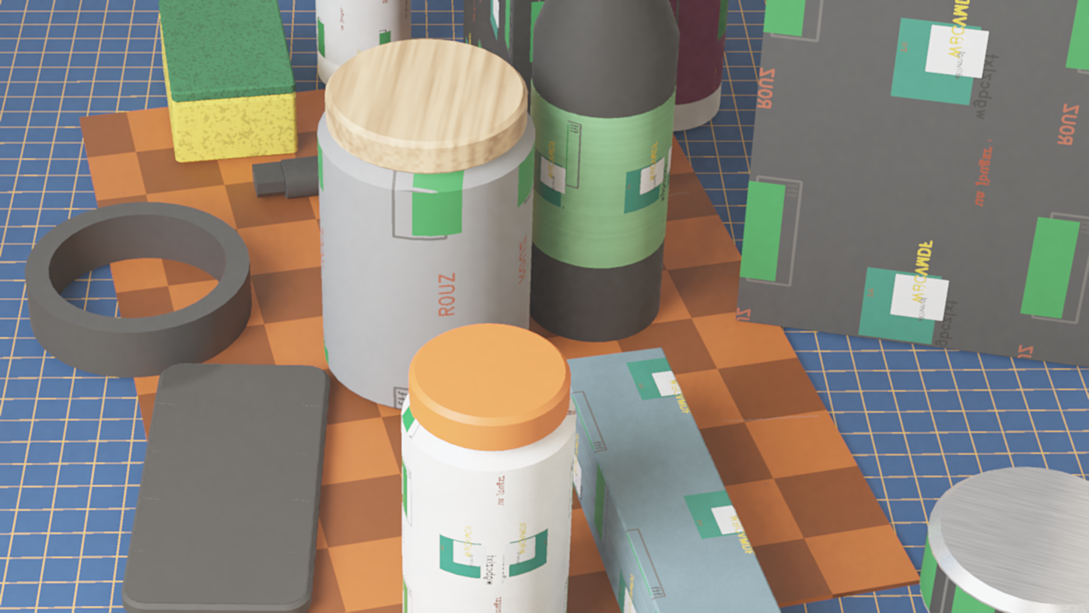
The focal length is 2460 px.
The straight-line distance between the phone near (229, 491) and the jar near (421, 205) is 13.6 cm.
Measured from the camera, the farther of the phone near (229, 491) and the plug near (287, 178) is the plug.
The jar near (421, 205) appears at a camera distance of 95.4 cm.
The estimated depth of the spot at pixel (737, 430) from the camera is 102.1 cm.
